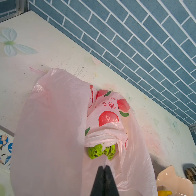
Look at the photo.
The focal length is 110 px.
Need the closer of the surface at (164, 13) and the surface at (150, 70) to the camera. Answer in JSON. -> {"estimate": "surface at (164, 13)"}
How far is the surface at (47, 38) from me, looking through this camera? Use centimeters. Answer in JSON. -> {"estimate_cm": 44.6}
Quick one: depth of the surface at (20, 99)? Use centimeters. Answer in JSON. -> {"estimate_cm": 27.5}
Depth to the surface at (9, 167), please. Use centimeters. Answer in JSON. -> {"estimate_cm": 19.4}
